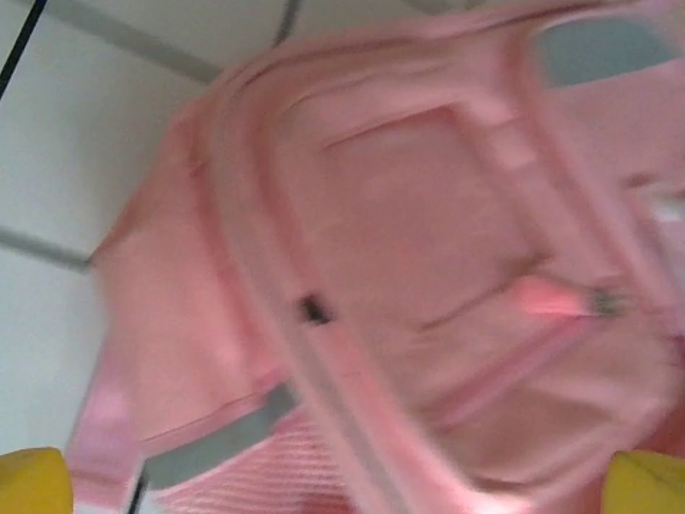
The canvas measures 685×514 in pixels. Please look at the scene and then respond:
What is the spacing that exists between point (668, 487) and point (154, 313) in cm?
14.6

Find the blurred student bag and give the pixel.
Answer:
(443, 297)

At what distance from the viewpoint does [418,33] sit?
251 mm

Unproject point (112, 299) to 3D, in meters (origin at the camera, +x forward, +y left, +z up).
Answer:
(0.179, 0.073, -0.014)

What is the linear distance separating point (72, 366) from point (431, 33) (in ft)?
0.671

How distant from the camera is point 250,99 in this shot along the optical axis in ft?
0.675

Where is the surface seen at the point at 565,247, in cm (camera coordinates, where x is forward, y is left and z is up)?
(22.3, -8.6, 0.4)

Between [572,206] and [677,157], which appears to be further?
[677,157]

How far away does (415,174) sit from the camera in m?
0.209

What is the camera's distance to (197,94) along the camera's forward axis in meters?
0.256

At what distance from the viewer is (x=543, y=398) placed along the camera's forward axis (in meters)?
0.188

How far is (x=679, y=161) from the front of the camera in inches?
10.90

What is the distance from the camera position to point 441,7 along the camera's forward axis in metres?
0.329

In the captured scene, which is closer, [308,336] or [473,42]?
[308,336]

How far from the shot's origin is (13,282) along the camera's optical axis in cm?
21.1

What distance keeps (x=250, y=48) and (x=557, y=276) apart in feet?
0.572

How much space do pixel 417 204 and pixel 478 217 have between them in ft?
0.085

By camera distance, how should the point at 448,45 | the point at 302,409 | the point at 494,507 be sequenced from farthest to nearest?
the point at 448,45 > the point at 302,409 > the point at 494,507
